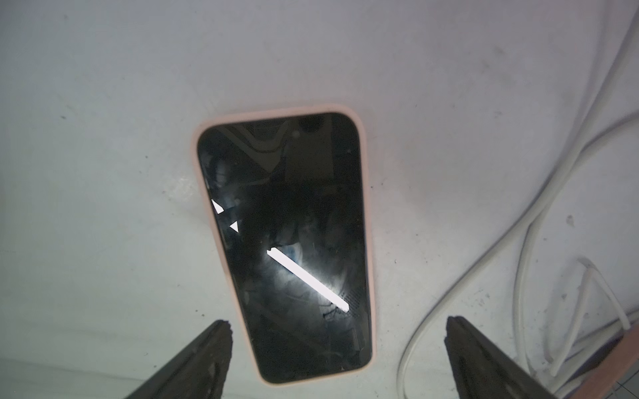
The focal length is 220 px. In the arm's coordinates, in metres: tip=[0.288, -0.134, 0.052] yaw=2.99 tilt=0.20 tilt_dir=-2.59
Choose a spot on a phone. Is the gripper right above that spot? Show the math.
Phone: pixel (287, 241)
Where the gripper would land: (318, 274)
Offset right in the image ≈ -0.016 m
Offset up in the image ≈ 0.021 m
Image right, in the arm's axes = (cos(yaw), sin(yaw)) = (cos(2.99), sin(2.99)) = (-0.989, 0.151)
Image up, in the arm's axes = (-sin(yaw), cos(yaw)) = (-0.151, -0.989)
Move = offset right × image right + offset up × image up = -0.016 × (-0.989, 0.151) + 0.021 × (-0.151, -0.989) = (0.013, -0.023) m
Goal = tip + move = (0.288, -0.134) + (0.013, -0.023) = (0.301, -0.157) m
Length of the move = √(0.013² + (-0.023)²) = 0.026 m
Lined up (within 0.02 m)? 0.026 ≥ 0.02, so no
